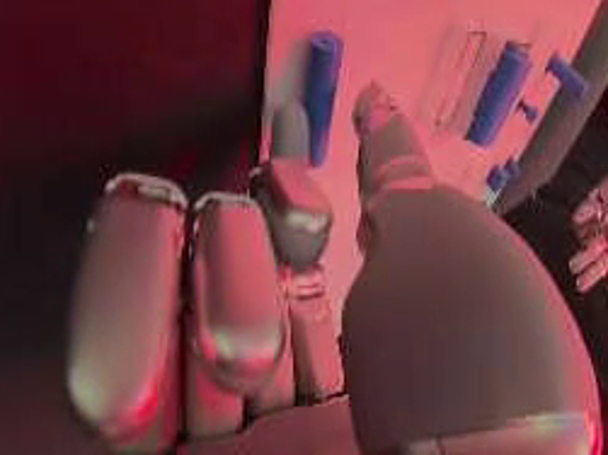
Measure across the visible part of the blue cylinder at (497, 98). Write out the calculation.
Physical size: about 6.4 cm
Edges: (475, 143), (522, 48)
Apparent size = sqrt((522 - 475)^2 + (143 - 48)^2) = 106 px
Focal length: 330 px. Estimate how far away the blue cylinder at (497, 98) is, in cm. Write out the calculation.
Distance = focal length * physical size / apparent size = 330 * 6.4 / 106 = 19.9 cm
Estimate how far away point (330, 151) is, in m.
0.177
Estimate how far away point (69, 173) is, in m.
0.101
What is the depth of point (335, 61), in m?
0.122
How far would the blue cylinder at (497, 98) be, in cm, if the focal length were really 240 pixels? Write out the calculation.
Distance = focal length * physical size / apparent size = 240 * 6.4 / 106 = 14.5 cm
